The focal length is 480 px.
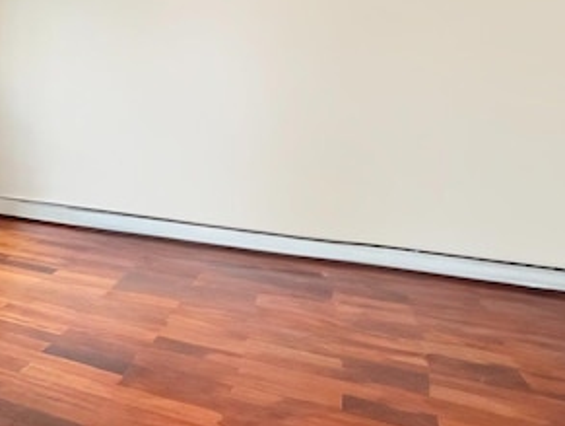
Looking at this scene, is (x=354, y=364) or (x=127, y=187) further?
(x=127, y=187)

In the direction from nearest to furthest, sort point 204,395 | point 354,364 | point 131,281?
point 204,395, point 354,364, point 131,281

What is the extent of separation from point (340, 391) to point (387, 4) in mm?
2436

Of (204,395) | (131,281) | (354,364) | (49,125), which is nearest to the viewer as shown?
(204,395)

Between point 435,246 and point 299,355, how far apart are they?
5.14ft

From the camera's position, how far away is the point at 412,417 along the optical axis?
89.3 inches

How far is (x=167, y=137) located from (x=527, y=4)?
255 centimetres

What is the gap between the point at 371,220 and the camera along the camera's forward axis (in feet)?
12.3

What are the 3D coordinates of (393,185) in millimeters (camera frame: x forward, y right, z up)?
(3673, 703, 235)

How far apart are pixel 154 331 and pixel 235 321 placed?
0.46 metres

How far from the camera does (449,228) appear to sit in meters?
3.71

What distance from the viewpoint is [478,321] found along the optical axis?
3.20m

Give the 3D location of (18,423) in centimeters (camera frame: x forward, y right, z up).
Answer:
(180, -102, -80)

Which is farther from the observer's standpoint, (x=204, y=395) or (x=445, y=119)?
(x=445, y=119)

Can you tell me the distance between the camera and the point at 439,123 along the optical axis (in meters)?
3.54

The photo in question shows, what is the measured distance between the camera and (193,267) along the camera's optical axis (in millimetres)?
3480

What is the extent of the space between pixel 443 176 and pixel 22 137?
11.3 feet

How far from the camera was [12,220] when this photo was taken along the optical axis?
160 inches

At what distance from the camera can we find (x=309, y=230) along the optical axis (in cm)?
382

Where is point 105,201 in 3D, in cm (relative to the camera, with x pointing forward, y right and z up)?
(396, -155, 9)

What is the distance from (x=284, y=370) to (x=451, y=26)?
2.41 m

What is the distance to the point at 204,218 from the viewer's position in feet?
12.8

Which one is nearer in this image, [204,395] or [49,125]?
[204,395]
